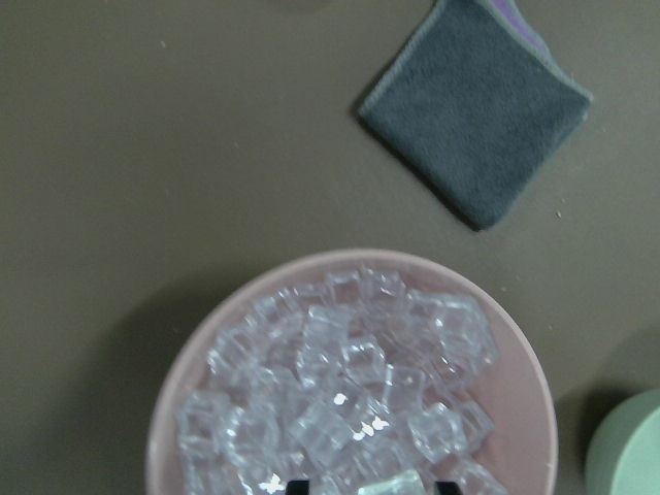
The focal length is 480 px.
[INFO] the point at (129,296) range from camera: 30.2 centimeters
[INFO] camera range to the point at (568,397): 35.2 centimeters
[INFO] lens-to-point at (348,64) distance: 31.9 centimeters
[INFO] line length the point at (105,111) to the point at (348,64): 15.8 centimeters
